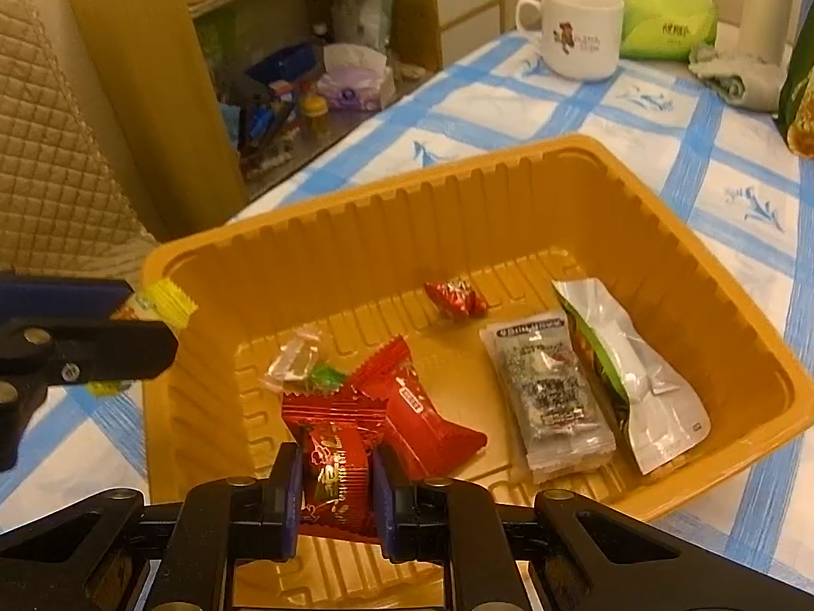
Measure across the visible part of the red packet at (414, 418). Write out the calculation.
Real size ≈ 6.4 cm
Edges: (365, 360), (457, 468)
Apparent size = √((457 − 365)² + (468 − 360)²) = 142 px
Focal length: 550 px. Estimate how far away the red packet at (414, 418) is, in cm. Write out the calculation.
Depth = focal length × real size ÷ apparent size = 550 × 6.4 ÷ 142 = 24.8 cm
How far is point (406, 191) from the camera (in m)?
0.284
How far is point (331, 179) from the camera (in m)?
0.406
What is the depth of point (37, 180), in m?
0.776
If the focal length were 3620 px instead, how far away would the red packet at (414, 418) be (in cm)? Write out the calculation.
Depth = focal length × real size ÷ apparent size = 3620 × 6.4 ÷ 142 = 163.2 cm
